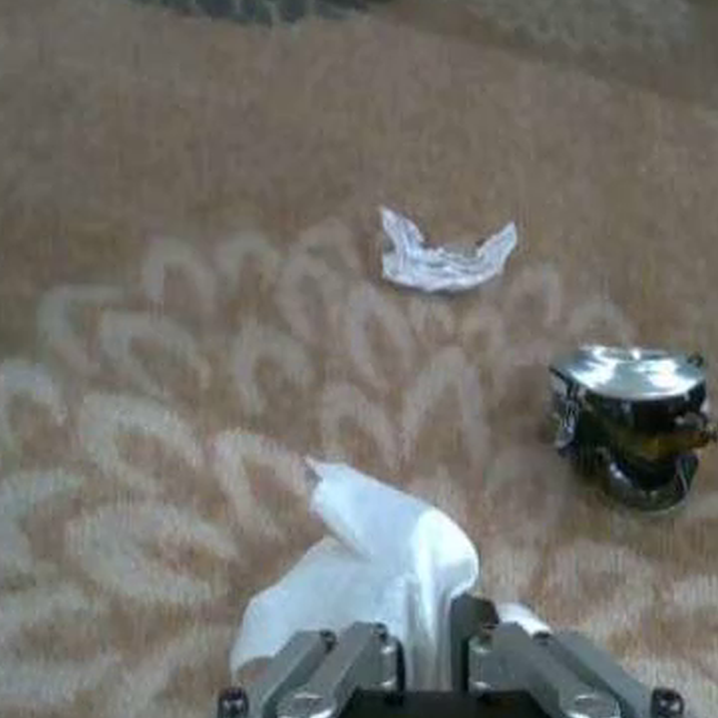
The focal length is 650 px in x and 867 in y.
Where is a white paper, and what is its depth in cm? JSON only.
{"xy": [415, 266], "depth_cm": 36.8}
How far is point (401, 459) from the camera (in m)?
0.29
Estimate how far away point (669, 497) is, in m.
0.29
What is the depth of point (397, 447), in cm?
29.9
